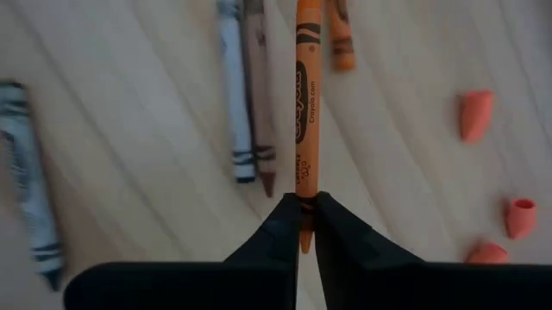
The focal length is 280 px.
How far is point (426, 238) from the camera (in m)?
0.14
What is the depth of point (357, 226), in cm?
7.5
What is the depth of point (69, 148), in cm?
11.7
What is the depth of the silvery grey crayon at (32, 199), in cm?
11.7
